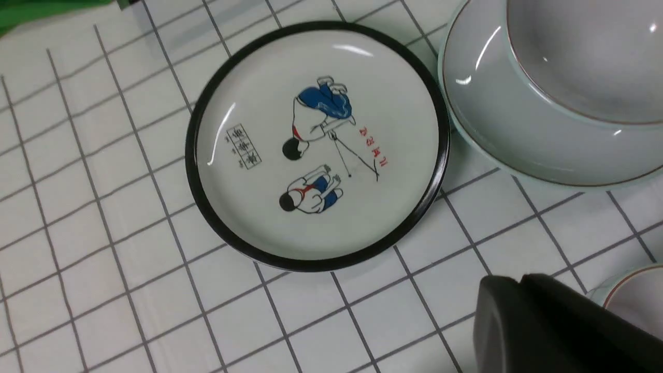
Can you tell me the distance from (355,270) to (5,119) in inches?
12.66

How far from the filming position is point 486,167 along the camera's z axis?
33.0cm

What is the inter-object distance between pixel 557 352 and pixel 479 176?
25.4 cm

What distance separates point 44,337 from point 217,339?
0.434 ft

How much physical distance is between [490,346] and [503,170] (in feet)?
0.742

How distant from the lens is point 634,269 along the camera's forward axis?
0.949ft

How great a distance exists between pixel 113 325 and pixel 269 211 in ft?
0.459

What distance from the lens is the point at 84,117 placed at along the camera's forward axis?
0.386 meters

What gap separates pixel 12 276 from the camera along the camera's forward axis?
0.360 m

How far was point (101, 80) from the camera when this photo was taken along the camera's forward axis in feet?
1.285

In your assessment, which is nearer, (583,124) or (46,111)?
(583,124)

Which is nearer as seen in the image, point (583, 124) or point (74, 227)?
point (583, 124)

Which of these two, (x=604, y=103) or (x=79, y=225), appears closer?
(x=604, y=103)

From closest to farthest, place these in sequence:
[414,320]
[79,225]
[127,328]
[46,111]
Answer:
[414,320] < [127,328] < [79,225] < [46,111]

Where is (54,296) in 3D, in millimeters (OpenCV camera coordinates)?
(-209, 78, 352)

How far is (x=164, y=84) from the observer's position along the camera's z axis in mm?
382

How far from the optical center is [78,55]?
0.401m

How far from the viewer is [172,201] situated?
0.357 m

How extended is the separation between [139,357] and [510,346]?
30.9cm

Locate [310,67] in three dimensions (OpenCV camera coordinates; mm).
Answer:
(-18, -96, 359)

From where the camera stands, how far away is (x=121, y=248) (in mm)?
354

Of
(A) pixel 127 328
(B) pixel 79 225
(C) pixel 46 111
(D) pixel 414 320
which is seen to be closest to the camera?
(D) pixel 414 320

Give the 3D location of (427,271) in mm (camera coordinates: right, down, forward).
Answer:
(64, 54, 319)
